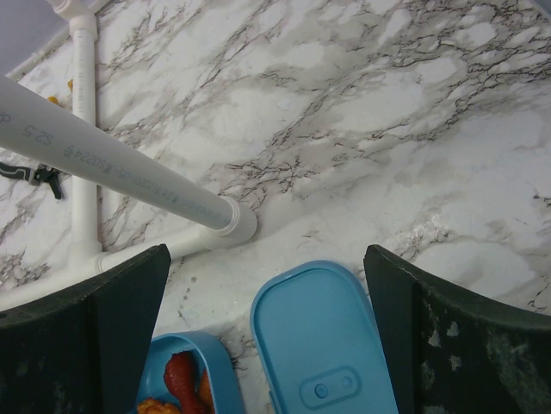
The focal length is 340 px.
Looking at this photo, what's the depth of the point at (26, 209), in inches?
~17.5 in.
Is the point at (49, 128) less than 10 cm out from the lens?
No.
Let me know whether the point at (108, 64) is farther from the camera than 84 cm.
No.
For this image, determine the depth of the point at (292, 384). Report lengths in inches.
~10.4 in.
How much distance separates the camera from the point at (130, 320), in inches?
~4.4 in.
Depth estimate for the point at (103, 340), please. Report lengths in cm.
~9.5 cm.
